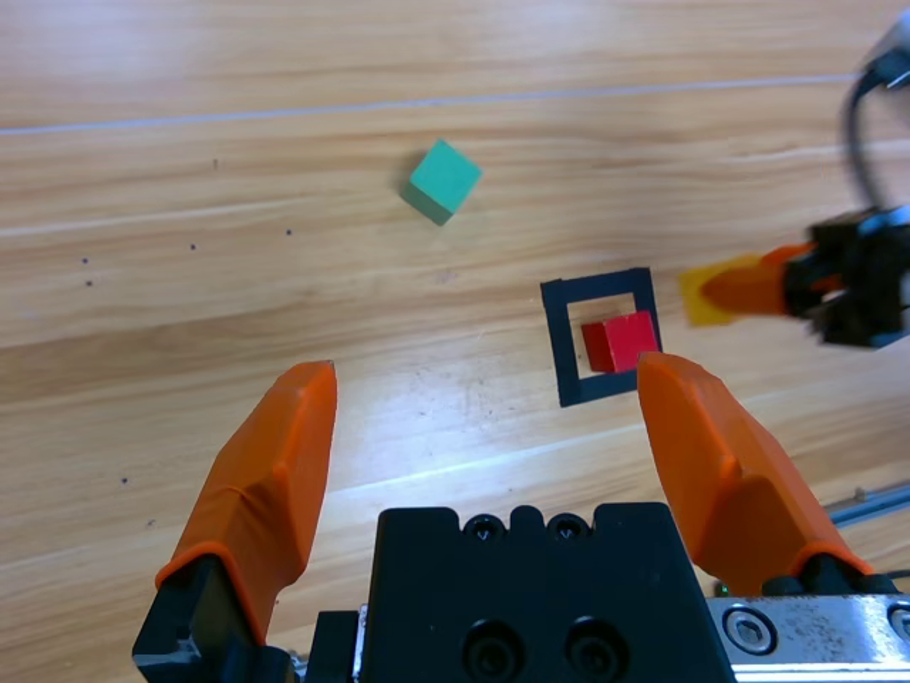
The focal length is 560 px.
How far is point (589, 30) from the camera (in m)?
0.473
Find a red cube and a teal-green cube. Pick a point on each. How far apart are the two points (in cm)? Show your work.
Red cube: pixel (617, 340), depth ≈ 42.7 cm
Teal-green cube: pixel (447, 177), depth ≈ 39.8 cm
Gap across the image ≈ 17.4 cm
Depth gap = 42.7 - 39.8 = 2.9 cm
Total distance = sqrt(gap across the image^2 + depth gap^2) = sqrt(17.4^2 + 2.9^2) = 17.6 cm
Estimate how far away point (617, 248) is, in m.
0.472
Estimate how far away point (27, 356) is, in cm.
36.8
